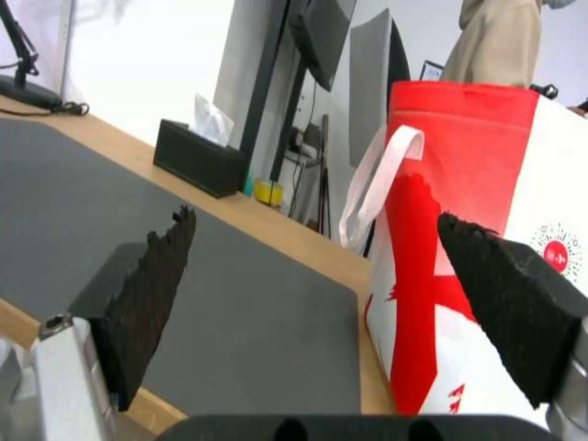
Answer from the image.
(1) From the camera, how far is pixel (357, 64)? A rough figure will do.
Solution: approximately 194 centimetres
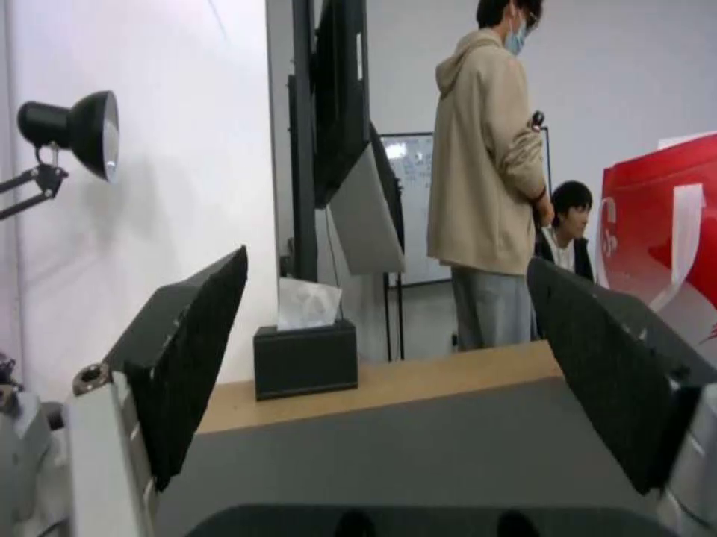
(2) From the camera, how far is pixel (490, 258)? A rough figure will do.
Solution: approximately 133 centimetres
